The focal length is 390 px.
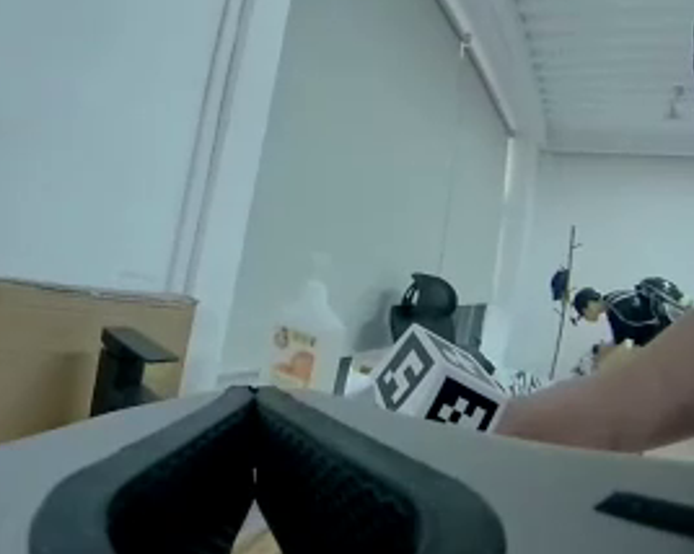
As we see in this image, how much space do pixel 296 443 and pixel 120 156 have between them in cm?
50.4

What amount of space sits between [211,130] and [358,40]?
3.295ft

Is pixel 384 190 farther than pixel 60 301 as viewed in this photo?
Yes

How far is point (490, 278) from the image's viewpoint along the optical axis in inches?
141.89

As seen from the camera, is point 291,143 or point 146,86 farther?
point 291,143

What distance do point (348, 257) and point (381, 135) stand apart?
1.715 ft

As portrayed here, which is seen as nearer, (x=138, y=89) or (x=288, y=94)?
(x=138, y=89)

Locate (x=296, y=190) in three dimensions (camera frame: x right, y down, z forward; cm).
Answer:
(-14.4, -25.3, 111.7)

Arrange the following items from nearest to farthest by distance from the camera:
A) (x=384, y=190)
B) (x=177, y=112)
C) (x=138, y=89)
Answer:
1. (x=138, y=89)
2. (x=177, y=112)
3. (x=384, y=190)

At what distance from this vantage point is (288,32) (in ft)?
3.19

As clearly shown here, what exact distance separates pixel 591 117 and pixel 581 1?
6.464 ft

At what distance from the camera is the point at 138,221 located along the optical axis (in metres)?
0.50

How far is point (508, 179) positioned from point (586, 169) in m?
1.10

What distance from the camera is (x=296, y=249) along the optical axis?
1.16 metres

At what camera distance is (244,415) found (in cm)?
10.2

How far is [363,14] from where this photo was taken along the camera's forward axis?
1305 mm

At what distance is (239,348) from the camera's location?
1.03m

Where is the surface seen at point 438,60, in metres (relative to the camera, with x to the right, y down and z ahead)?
(0.564, -1.180, 2.006)

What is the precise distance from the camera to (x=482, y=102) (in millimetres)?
2888

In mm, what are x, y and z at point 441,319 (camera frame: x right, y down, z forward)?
(396, 182, 1695)

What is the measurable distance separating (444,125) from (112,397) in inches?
85.68

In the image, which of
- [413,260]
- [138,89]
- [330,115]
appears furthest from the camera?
[413,260]

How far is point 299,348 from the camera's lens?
1.731 ft
